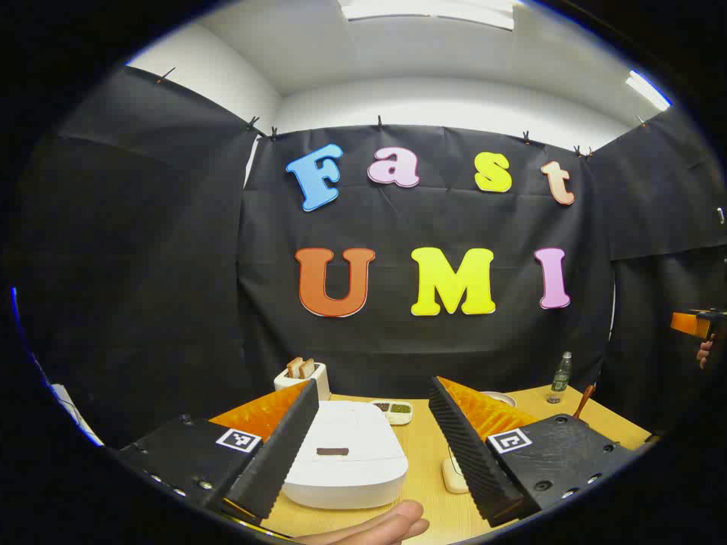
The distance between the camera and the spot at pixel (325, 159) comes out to 992mm.
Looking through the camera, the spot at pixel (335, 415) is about 406mm away.
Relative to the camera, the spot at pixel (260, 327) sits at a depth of 939mm.
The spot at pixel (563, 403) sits 495mm from the camera.
